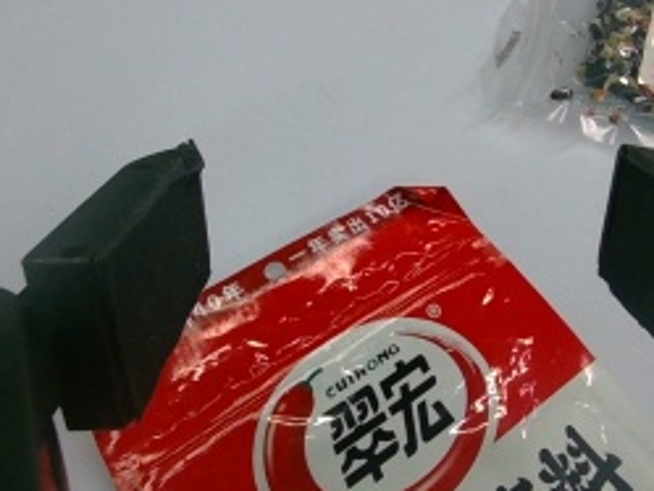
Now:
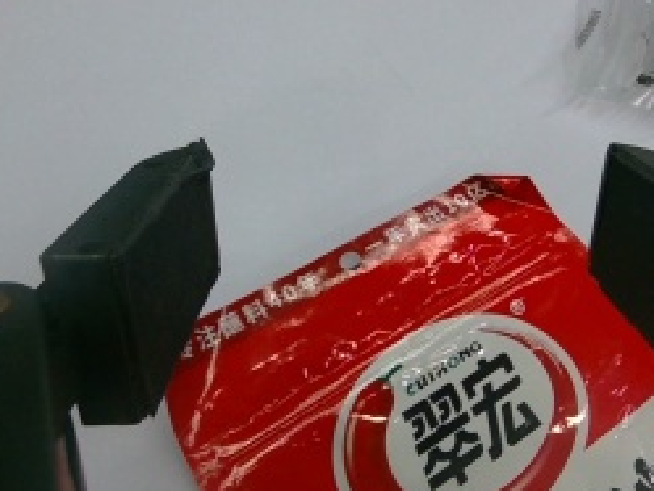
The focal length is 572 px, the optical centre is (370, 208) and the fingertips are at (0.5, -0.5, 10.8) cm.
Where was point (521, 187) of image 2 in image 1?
[438, 197]
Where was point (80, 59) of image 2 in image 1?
[14, 79]
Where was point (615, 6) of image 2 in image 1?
[533, 28]
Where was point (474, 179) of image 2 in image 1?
[396, 190]
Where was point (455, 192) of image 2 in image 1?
[378, 203]
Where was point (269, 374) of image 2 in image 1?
[192, 382]
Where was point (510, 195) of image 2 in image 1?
[430, 205]
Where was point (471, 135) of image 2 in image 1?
[394, 149]
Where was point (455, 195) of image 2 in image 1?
[378, 206]
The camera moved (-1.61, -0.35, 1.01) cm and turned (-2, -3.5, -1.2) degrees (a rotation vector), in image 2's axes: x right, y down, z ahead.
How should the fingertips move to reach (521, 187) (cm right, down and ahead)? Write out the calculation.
Same point in image 1: (438, 197)
Lens distortion: small
With the camera's turn undone = (438, 197) rotated by (2, 3.5, 1.2) degrees = (474, 179)
Parallax in x = 474 − 521 = -47 px
Pixels from centre = 474 − 370 = 104 px
Depth = (focal length × move right − pixels from centre × move ahead) / parallax = (572 × (-1.61) − 104 × 1.01) / (-47) = (-920.92 − 105.04) / (-47) = -1025.96 / (-47) = 21.8 cm
Right of the camera = (x − centre x) × depth / focal length = (521 − 370) × 21.8 / 572 = 5.8 cm
Down from the camera = (y − centre y) × depth / focal length = (187 − 208) × 21.8 / 572 = -0.8 cm
From the fingertips = (right, down, depth) − fingertips = (5.8, -0.8, 21.8) − (0.5, -0.5, 10.8) = (5.3, -0.3, 11.0) cm
Between the fingers? no
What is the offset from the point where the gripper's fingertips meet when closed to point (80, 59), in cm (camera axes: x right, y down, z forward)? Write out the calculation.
Same point in image 1: (14, 79)
Lens distortion: small, but there's too little parallax to triangulate reliably
Depth ≈ 28.0 cm
Right of the camera = (x − centre x) × depth / focal length = (80 − 370) × 28.0 / 572 = -14.2 cm
Down from the camera = (y − centre y) × depth / focal length = (59 − 208) × 28.0 / 572 = -7.3 cm
From the fingertips = (right, down, depth) − fingertips = (-14.2, -7.3, 28.0) − (0.5, -0.5, 10.8) = (-14.7, -6.8, 17.2) cm
Between the fingers? no
